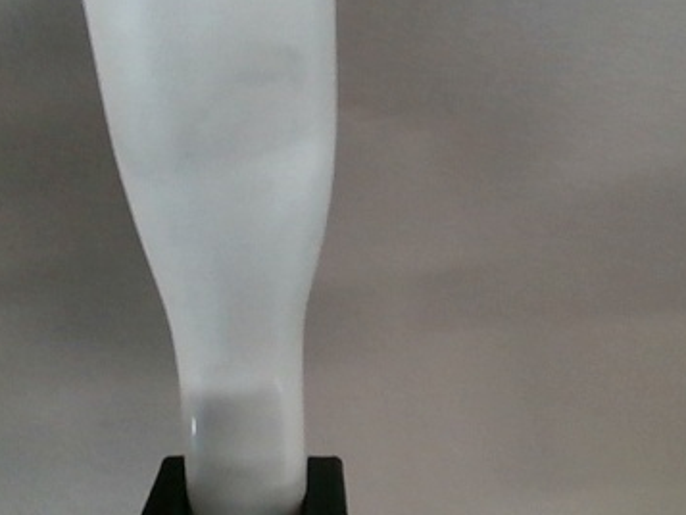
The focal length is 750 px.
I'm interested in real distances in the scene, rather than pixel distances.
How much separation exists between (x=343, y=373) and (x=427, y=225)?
0.06 m

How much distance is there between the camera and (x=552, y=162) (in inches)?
8.48

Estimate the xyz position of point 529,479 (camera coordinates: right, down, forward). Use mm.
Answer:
(67, 80, 275)

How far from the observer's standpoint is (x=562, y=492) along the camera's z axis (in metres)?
0.28

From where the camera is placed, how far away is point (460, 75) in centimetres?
20.4

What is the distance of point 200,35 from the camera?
4.74 inches

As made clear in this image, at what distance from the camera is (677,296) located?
0.23 m

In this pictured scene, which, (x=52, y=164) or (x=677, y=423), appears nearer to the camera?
(x=52, y=164)

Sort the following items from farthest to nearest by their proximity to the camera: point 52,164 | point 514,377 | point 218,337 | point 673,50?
point 514,377 > point 52,164 > point 673,50 > point 218,337

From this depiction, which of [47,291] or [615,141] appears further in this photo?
[47,291]

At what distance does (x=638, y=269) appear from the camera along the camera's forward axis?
231 mm

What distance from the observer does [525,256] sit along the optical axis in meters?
0.23

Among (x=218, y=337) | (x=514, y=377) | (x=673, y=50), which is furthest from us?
(x=514, y=377)

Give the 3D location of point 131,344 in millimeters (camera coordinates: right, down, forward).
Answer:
(-74, 30, 257)

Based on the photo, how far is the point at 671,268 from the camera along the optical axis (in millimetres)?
230

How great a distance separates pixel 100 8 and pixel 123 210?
115 mm

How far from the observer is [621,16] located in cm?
19.5

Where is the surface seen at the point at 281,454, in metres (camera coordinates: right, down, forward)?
(-0.012, 0.039, 0.149)

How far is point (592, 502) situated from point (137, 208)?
0.21 m

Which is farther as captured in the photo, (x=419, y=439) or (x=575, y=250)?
(x=419, y=439)

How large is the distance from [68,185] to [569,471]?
7.82 inches

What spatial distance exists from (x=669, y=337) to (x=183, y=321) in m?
0.17

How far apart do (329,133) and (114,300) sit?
137 mm
